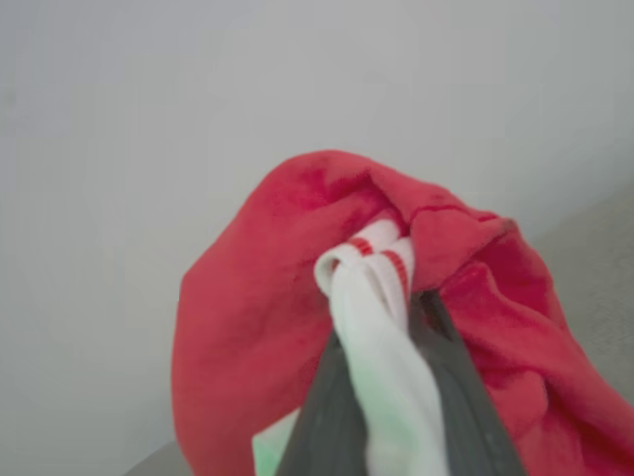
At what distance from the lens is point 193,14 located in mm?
379

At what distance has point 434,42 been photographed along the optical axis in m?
0.43

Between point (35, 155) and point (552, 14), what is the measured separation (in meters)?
0.56

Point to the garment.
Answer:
(252, 320)

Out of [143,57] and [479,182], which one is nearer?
[143,57]

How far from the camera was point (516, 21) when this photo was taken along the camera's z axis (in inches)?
17.26

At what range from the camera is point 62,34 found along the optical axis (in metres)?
0.37

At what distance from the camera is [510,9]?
429mm

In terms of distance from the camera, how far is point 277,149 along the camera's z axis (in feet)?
1.51

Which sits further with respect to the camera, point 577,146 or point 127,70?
point 577,146

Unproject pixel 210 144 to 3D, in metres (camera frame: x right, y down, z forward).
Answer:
(-0.105, -0.095, 0.443)

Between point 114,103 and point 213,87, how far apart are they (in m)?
0.09

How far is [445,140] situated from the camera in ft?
1.63

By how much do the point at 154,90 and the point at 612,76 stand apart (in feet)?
1.86

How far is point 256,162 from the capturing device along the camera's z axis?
1.519 feet

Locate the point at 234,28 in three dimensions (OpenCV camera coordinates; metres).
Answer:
(-0.075, -0.192, 0.391)

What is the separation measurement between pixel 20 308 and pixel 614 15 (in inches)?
30.40
